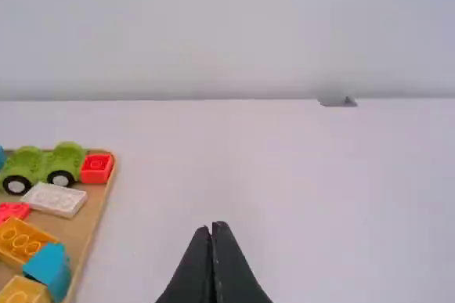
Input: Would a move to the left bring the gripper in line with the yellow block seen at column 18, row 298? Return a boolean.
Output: True
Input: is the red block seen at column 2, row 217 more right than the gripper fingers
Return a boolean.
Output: False
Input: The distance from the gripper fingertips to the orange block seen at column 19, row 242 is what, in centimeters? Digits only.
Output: 26.7
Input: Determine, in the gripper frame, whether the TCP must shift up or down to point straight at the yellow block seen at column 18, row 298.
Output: down
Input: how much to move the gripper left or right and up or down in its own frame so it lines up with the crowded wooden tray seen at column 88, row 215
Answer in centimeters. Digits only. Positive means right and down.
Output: -13.4, 15.7
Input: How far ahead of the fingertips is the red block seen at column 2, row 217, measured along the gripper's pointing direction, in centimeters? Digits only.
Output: 17.3
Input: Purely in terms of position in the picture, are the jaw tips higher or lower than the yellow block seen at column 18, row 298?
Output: Higher
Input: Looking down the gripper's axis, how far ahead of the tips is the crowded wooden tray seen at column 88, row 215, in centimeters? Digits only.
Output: 18.6
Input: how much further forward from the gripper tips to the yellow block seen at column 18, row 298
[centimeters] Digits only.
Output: 8.3
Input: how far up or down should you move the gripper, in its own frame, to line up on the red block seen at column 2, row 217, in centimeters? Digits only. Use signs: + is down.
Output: 14.8
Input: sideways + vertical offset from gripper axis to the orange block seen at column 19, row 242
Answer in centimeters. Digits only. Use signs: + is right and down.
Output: -17.8, 14.5
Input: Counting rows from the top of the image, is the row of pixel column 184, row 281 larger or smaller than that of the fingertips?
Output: Larger
